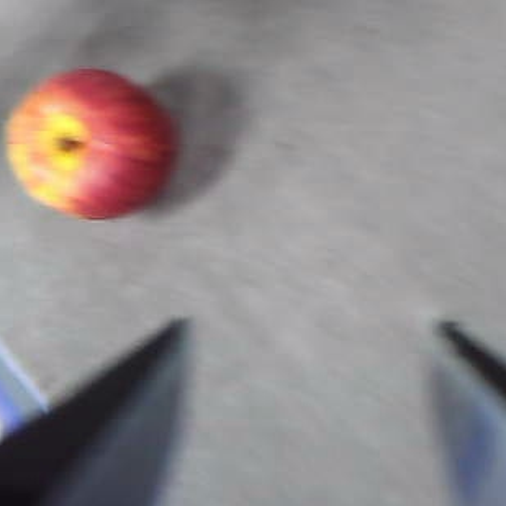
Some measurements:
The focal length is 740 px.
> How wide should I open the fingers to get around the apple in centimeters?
Approx. 7.7 centimeters
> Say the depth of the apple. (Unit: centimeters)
Approx. 33.8 centimeters
